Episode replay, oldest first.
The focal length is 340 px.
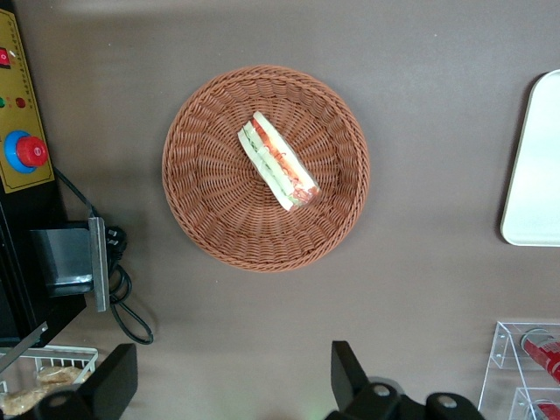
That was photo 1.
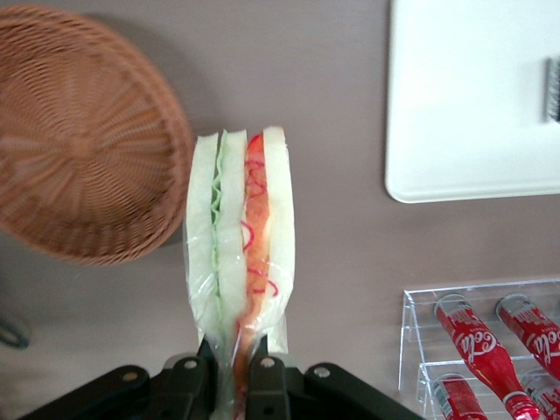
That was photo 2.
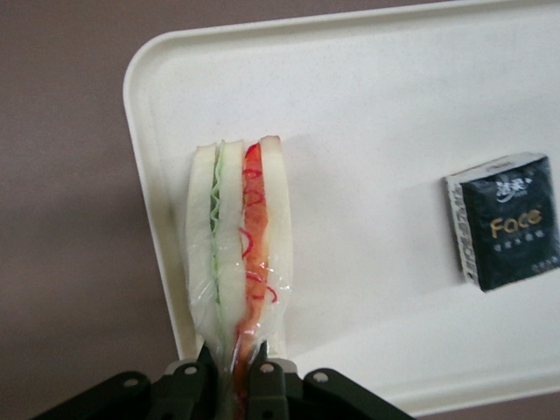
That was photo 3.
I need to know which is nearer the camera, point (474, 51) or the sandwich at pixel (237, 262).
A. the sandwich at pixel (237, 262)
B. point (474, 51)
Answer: A
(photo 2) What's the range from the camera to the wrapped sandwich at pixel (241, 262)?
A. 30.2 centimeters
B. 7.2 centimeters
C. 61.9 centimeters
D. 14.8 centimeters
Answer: D
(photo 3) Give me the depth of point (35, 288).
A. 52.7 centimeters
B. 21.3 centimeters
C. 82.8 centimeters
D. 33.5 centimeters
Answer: B
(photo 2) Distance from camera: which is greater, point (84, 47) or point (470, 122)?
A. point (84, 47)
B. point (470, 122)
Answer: B
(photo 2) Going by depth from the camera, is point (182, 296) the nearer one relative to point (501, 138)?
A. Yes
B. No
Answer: B
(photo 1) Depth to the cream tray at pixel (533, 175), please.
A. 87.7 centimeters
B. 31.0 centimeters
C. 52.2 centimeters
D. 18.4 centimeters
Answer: C
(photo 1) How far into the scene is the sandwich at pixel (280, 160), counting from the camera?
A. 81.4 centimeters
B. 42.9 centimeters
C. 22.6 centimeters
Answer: B
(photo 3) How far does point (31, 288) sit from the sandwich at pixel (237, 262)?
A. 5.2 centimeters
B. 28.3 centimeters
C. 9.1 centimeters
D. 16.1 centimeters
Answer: D
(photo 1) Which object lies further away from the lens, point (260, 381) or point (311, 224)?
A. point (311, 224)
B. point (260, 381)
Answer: B
